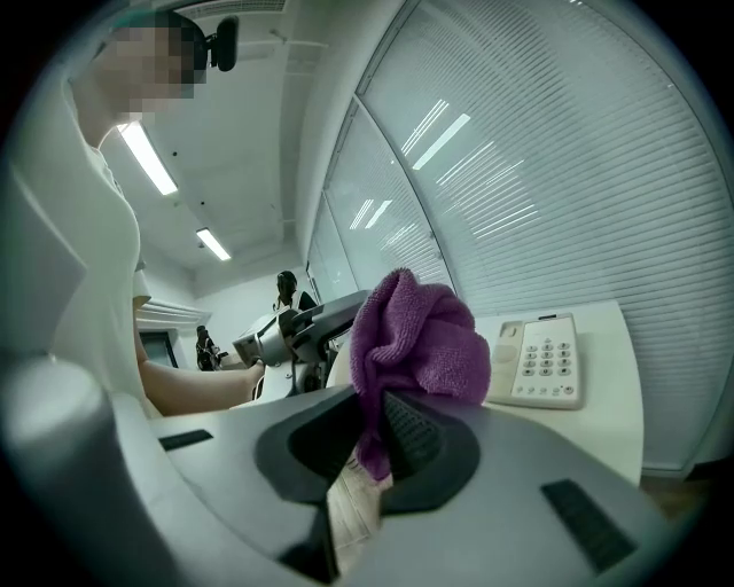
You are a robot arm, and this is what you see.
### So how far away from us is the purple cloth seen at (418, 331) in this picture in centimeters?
9.1cm.

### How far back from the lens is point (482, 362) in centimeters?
8.9cm.

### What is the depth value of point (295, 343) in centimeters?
16.4cm.

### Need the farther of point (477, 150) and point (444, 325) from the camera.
Point (477, 150).

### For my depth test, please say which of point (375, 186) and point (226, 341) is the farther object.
Point (226, 341).

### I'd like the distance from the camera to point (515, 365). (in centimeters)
22.8cm.

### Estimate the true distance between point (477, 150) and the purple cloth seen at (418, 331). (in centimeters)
75.2cm.

